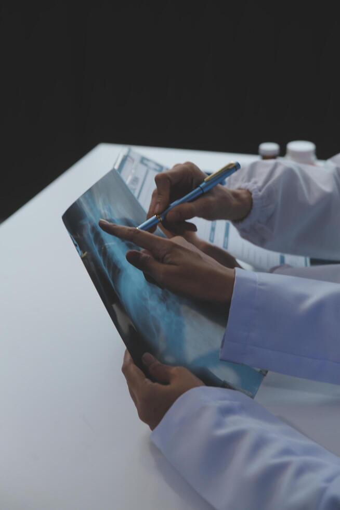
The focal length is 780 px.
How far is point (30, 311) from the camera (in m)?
0.974
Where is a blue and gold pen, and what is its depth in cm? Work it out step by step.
Pixel: (194, 193)
Edges: (139, 229), (238, 163)
Size in pixels = sqrt((238 - 139)^2 + (229 - 163)^2) = 119 px
Actual size ≈ 15.3 cm
Distance = focal length * actual size / size in pixels = 780 * 15.3 / 119 = 100.3 cm
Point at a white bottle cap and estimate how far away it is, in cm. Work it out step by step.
Pixel: (301, 151)
Edges: (286, 148), (315, 154)
Size in pixels = sqrt((315 - 286)^2 + (154 - 148)^2) = 30 px
Actual size ≈ 5.2 cm
Distance = focal length * actual size / size in pixels = 780 * 5.2 / 30 = 135.2 cm
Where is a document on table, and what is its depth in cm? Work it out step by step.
Pixel: (206, 229)
Edges: (116, 162), (303, 266)
Size in pixels = sqrt((303 - 116)^2 + (266 - 162)^2) = 214 px
Actual size ≈ 31.2 cm
Distance = focal length * actual size / size in pixels = 780 * 31.2 / 214 = 113.7 cm
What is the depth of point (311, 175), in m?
1.107
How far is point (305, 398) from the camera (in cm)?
85.2
